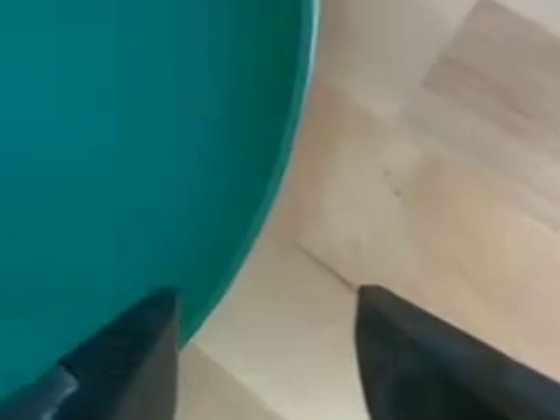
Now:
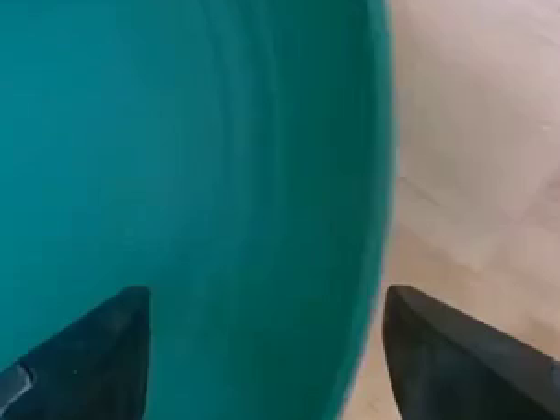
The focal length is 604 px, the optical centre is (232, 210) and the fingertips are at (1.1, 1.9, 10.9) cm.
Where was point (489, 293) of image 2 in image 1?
[397, 138]
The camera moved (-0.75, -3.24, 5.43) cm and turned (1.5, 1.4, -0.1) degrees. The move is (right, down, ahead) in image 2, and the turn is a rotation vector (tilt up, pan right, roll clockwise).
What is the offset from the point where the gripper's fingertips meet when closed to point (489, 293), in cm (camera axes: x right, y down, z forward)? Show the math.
Same point in image 1: (397, 138)
Lens distortion: small
Corrected for the turn = (397, 138) rotated by (-1.5, -1.4, 0.1) degrees = (381, 155)
Parallax in y = 155 - 293 = -138 px
Pixels from centre = 155 - 210 = -55 px
Depth = (focal length * move down - pixels from centre * move ahead) / parallax = (604 * (-3.24) - (-55) * 5.43) / (-138) = (-1956.96 - (-298.65)) / (-138) = -1658.31 / (-138) = 12.0 cm
Right of the camera = (x - centre x) * depth / focal length = (489 - 232) * 12.0 / 604 = 5.1 cm
Down from the camera = (y - centre y) * depth / focal length = (293 - 210) * 12.0 / 604 = 1.6 cm
From the fingertips = (right, down, depth) - fingertips = (5.1, 1.6, 12.0) - (1.1, 1.9, 10.9) = (4.0, -0.3, 1.1) cm
Between the fingers? maybe
